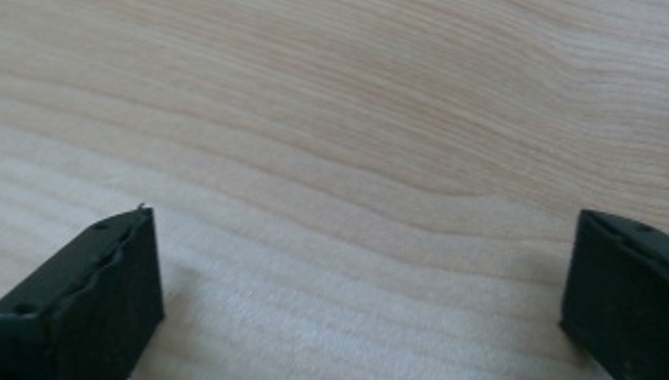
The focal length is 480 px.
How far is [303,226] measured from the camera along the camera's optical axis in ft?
0.358

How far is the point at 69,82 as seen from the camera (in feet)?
0.414

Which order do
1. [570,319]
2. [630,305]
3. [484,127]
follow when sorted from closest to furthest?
[630,305] < [570,319] < [484,127]

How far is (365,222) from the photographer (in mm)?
110

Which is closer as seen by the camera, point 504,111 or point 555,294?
point 555,294

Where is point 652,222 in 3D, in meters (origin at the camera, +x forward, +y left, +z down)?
(0.116, -0.076, 0.008)

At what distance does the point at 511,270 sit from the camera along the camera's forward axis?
10.7 cm

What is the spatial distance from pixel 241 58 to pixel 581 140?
9.2 centimetres

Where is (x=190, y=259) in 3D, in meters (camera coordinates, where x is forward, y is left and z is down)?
(0.104, 0.032, 0.015)

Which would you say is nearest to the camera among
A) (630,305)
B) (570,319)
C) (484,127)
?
(630,305)

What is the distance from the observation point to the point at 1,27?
135 mm

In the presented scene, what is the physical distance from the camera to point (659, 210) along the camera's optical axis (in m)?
0.117

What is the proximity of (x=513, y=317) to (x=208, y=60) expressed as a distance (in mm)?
100

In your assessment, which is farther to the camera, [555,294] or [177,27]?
[177,27]

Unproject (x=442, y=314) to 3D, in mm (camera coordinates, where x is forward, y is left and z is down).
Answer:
(102, -23, 26)

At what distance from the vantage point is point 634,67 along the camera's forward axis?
0.449ft

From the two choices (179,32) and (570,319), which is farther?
(179,32)

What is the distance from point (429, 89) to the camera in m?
0.130

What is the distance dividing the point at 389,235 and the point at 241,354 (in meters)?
0.041

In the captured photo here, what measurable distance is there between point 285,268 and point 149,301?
0.031 m

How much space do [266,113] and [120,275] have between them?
0.063m

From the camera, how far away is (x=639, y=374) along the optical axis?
7.2 cm

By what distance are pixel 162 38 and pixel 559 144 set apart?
111 millimetres
